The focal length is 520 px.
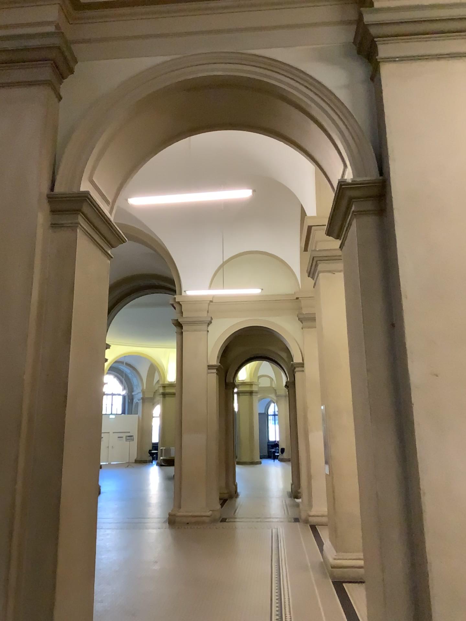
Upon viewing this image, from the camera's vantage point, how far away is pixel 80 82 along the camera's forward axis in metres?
3.55

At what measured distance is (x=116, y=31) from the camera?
11.8ft

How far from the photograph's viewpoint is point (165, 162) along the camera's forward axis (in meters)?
4.24

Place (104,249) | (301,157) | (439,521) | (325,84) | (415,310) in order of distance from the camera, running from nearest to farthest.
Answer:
(439,521)
(415,310)
(325,84)
(104,249)
(301,157)

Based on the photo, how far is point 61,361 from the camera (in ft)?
10.1

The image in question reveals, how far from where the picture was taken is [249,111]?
374 cm

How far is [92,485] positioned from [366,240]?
237 centimetres

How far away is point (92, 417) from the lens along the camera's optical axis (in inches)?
134

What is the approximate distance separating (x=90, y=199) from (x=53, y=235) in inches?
15.2

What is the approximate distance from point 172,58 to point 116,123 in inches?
23.4

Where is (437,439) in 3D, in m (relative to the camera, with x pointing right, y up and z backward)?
(1.03, -0.68, -2.60)

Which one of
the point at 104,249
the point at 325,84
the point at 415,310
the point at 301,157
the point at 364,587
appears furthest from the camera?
the point at 301,157

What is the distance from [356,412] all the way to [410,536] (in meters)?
0.72

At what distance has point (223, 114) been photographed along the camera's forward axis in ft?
12.6

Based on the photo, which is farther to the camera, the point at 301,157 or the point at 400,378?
the point at 301,157

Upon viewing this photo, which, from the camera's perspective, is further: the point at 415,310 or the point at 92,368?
the point at 92,368

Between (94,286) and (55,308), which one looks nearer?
(55,308)

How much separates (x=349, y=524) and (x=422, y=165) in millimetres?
2334

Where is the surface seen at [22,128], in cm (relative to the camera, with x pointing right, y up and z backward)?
(-134, 112, -330)

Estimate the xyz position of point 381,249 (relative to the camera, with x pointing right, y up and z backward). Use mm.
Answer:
(887, 322, -3072)

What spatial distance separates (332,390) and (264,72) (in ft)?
7.51

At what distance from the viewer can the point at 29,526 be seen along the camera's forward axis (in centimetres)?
279

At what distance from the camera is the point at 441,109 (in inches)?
121
